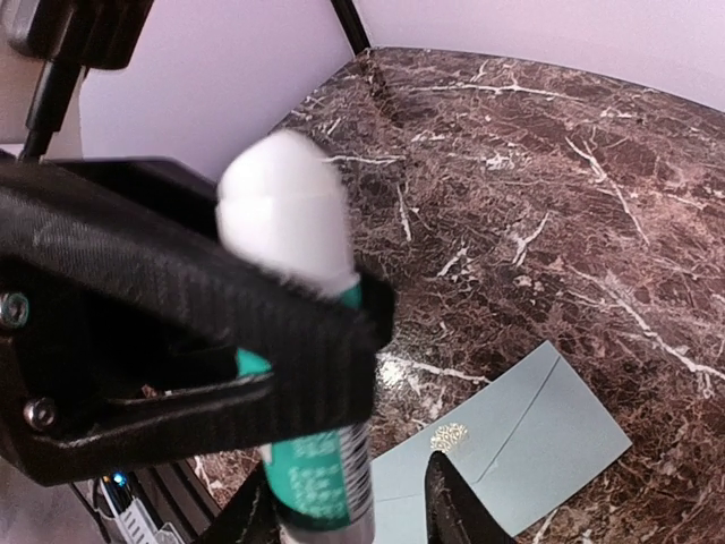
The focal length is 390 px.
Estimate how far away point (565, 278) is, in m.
0.31
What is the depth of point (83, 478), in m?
0.06
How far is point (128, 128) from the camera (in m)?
0.49
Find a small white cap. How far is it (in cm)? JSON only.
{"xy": [283, 201], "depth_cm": 5.7}
